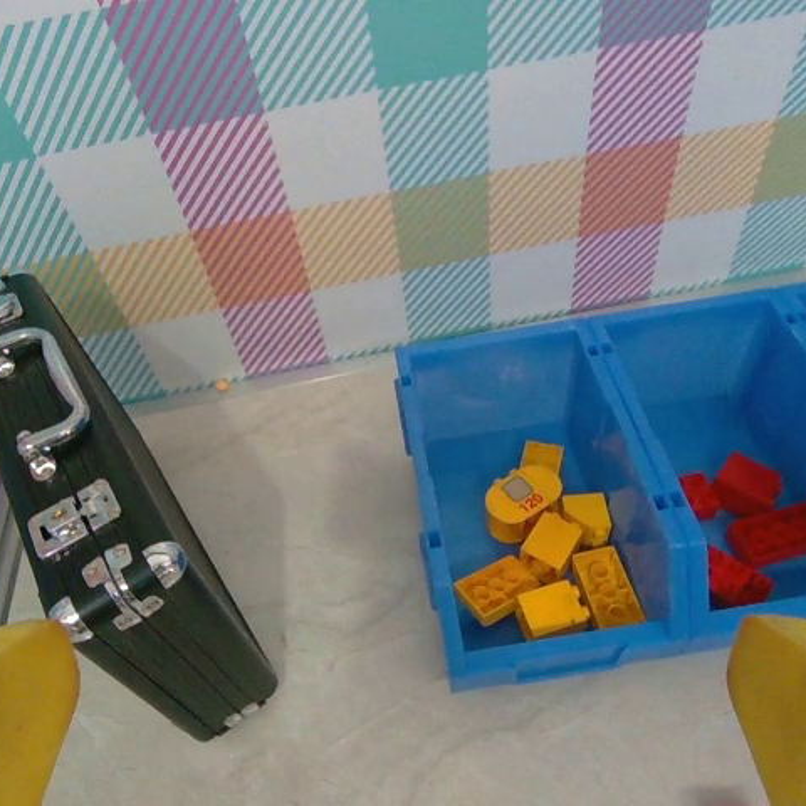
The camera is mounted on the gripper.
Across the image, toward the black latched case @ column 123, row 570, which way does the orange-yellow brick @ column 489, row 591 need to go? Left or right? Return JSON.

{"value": "left"}

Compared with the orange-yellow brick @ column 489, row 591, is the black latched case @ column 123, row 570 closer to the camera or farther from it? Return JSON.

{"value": "closer"}

